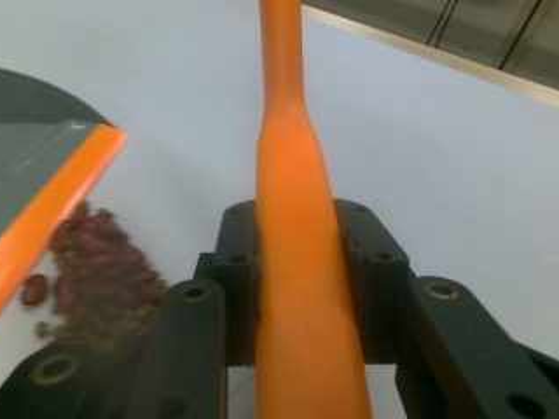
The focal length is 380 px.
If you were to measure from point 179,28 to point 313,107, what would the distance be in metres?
0.17

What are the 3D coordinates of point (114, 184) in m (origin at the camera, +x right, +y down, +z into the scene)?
(-0.086, -0.013, 0.193)

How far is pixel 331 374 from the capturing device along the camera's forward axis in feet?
0.22

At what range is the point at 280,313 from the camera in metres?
0.08

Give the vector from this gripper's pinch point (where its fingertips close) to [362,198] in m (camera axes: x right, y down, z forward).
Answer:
(0.042, -0.013, 0.099)

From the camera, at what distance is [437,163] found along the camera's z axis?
0.810ft

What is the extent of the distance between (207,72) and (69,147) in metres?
0.13

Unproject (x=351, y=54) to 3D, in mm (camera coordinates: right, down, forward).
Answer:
(67, -143, 354)

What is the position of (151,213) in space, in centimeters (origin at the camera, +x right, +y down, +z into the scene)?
(-6.3, 0.2, 18.2)

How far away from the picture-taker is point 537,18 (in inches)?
45.61

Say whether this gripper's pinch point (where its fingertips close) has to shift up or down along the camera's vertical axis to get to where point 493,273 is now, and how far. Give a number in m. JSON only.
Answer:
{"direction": "down", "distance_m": 0.024}

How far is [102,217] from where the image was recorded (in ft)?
0.57

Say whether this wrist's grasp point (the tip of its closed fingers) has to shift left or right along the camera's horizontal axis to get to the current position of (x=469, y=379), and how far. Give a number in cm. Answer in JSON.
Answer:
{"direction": "right", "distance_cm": 2.1}

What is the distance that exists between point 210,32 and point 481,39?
119.7 cm

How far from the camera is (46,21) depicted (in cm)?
32.2

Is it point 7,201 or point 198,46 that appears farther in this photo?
point 198,46

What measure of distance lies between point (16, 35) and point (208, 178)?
234mm

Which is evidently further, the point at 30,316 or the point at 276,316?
the point at 30,316

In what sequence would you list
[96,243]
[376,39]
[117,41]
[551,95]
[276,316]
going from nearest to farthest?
[276,316] → [96,243] → [117,41] → [551,95] → [376,39]

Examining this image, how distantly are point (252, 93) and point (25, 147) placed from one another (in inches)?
5.98

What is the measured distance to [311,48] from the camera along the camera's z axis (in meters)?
0.35

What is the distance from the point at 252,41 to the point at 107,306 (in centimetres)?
28.5

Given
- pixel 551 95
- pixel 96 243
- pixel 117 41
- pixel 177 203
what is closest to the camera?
pixel 96 243

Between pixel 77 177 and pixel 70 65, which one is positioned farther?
pixel 70 65

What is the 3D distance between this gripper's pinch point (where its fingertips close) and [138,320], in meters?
0.07

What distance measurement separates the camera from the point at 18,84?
0.780ft

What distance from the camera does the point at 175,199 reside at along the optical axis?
191 millimetres
